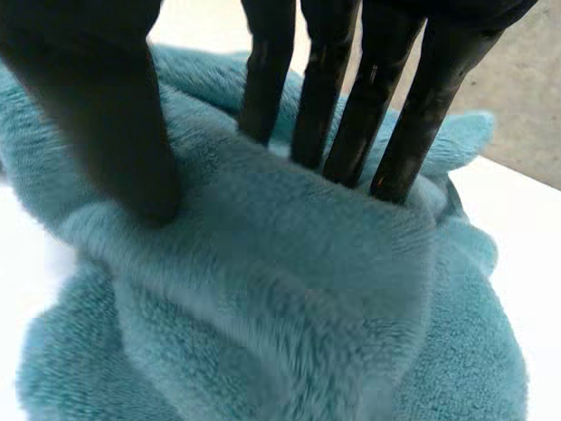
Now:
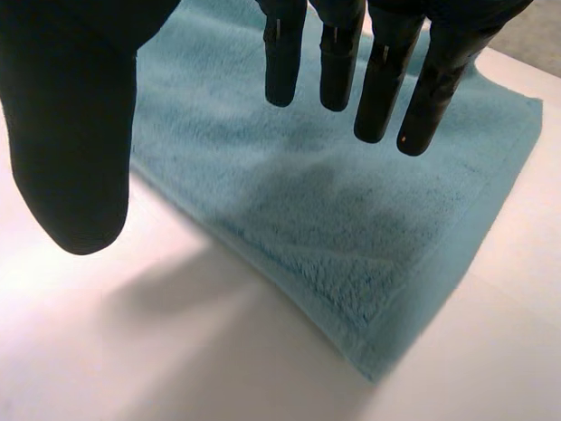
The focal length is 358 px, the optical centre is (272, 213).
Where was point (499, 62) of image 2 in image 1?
out of view
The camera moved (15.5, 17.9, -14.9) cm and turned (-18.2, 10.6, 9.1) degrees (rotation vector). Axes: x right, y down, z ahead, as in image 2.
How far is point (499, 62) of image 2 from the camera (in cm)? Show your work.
In image 1: out of view, so can't triangulate
Depth by eye ≈ 53.4 cm
